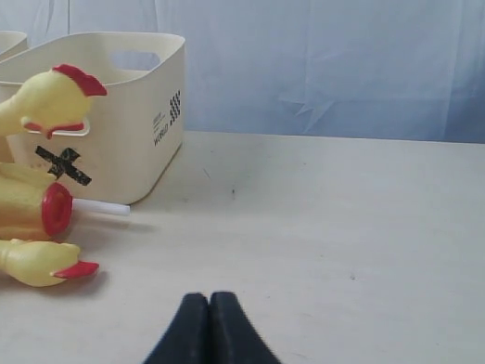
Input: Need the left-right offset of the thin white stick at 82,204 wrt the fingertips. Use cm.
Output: left by 13.5
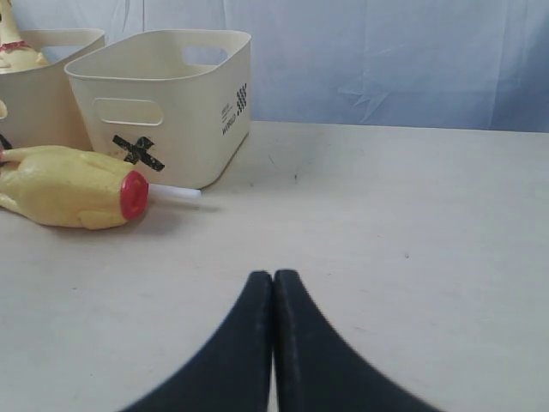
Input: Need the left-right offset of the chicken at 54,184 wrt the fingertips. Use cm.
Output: left by 20.7
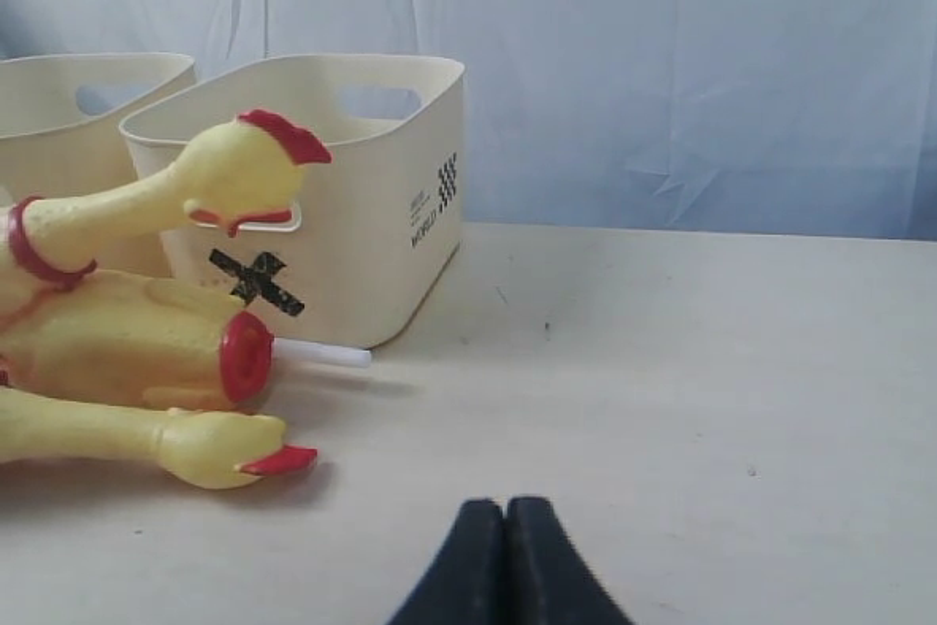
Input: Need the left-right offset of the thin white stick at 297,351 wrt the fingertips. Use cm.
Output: left by 13.0
